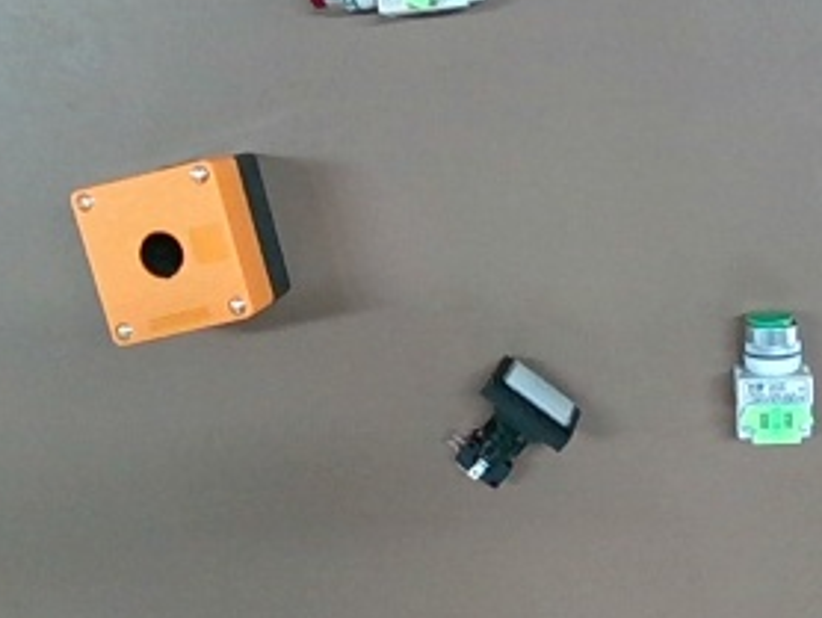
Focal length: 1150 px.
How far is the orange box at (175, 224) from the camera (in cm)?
52.9
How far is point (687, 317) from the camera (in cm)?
59.3
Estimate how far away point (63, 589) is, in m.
0.636
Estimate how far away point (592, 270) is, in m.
0.591
